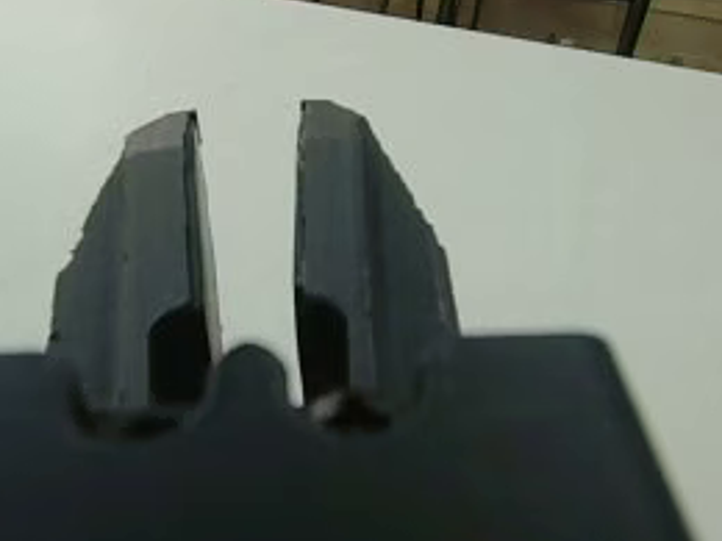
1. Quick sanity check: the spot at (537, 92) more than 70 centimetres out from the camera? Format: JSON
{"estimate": false}
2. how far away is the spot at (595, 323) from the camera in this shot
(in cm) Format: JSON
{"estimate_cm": 32.8}
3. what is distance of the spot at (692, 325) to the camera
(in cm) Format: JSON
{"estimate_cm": 33.6}
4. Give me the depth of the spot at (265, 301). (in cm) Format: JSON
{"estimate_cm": 31.0}
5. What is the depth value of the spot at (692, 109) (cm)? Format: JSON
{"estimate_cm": 52.1}
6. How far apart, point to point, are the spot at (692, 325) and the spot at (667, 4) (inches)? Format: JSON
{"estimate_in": 97.3}
